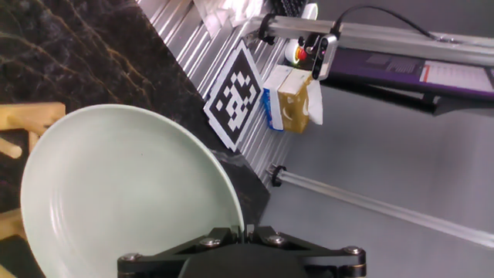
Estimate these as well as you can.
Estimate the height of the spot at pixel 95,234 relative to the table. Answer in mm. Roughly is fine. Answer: 204
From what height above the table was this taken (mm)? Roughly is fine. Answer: 365
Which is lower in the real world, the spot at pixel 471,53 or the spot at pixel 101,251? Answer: spot at pixel 101,251
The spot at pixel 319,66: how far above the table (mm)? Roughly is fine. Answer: 170
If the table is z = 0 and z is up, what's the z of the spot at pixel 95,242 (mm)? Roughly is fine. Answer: 205
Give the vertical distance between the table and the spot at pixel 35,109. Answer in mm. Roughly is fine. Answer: 18
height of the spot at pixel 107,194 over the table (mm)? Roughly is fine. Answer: 207
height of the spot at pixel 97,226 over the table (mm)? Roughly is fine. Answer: 204
